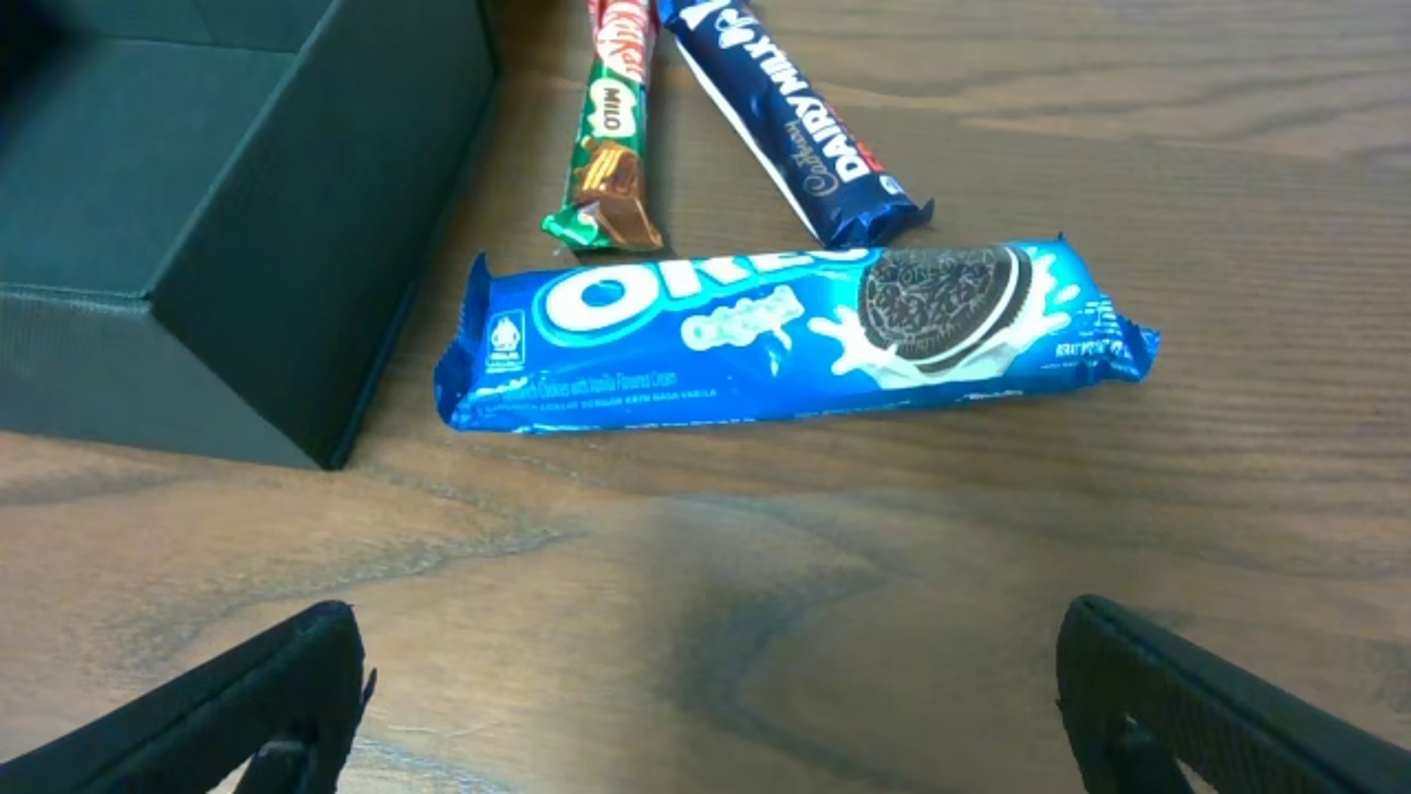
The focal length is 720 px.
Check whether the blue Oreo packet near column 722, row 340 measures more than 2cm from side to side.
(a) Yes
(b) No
a
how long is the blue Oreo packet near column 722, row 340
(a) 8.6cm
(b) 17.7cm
b
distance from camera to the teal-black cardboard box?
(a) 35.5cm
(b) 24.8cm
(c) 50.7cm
b
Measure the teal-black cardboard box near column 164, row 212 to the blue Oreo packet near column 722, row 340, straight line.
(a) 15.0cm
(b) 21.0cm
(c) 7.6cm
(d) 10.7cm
b
